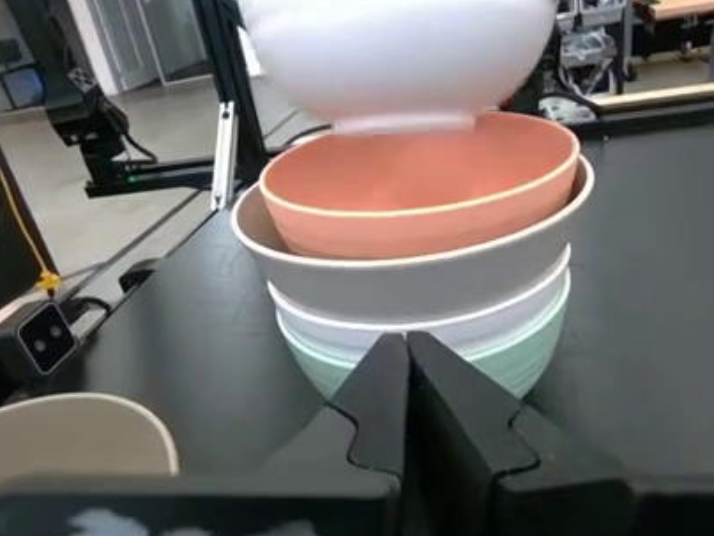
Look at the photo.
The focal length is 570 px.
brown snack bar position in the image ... not in the image
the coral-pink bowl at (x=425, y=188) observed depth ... 306 mm
